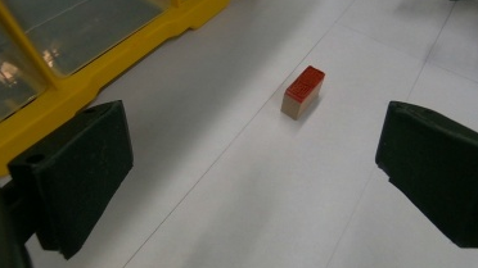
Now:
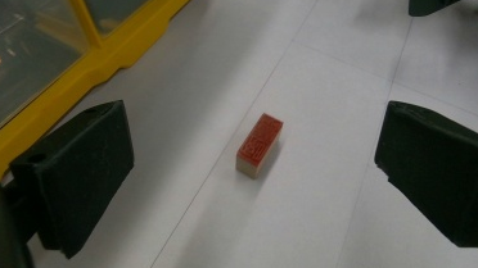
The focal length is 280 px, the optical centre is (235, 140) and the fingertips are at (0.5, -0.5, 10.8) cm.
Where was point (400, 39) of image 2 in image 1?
[436, 28]
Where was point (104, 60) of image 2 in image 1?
[180, 17]
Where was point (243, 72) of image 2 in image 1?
[292, 41]
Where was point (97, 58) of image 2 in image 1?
[174, 14]
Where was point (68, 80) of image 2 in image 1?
[152, 28]
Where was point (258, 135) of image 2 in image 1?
[304, 80]
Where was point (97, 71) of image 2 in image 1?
[174, 24]
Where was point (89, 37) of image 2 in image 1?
out of view
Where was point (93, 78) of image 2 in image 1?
[170, 30]
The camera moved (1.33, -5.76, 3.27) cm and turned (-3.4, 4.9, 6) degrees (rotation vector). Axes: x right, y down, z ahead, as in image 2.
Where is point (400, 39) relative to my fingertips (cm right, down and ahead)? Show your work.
Same point in image 1: (436, 28)
Lens distortion: small
With the camera's turn undone = (436, 28) rotated by (3.4, -4.9, -6) degrees = (394, -4)
Shift in y = -4 - 39 = -43 px
Pixels from centre = -4 - 140 = -144 px
Depth = (focal length * move down - pixels from centre * move ahead) / shift = (280 * (-5.76) - (-144) * 3.27) / (-43) = (-1612.8 - (-470.88)) / (-43) = -1141.92 / (-43) = 26.6 cm
Right of the camera ≈ 15.9 cm
Down from the camera ≈ -9.7 cm
Offset = (right, down, depth) - fingertips = (15.9, -9.7, 26.6) - (0.5, -0.5, 10.8) = (15.4, -9.2, 15.8) cm
Between the fingers? no
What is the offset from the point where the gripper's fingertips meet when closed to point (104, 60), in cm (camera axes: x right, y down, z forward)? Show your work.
Same point in image 1: (180, 17)
Lens distortion: small
With the camera's turn undone = (180, 17) rotated by (3.4, -4.9, -6) degrees = (138, 2)
Shift in y = 2 - 60 = -58 px
Pixels from centre = 2 - 140 = -138 px
Depth = (focal length * move down - pixels from centre * move ahead) / shift = (280 * (-5.76) - (-138) * 3.27) / (-58) = (-1612.8 - (-451.26)) / (-58) = -1161.54 / (-58) = 20.0 cm
Right of the camera = (x - centre x) * depth / focal length = (104 - 235) * 20.0 / 280 = -9.4 cm
Down from the camera = (y - centre y) * depth / focal length = (60 - 140) * 20.0 / 280 = -5.7 cm
Offset = (right, down, depth) - fingertips = (-9.4, -5.7, 20.0) - (0.5, -0.5, 10.8) = (-9.9, -5.2, 9.2) cm
Between the fingers? no
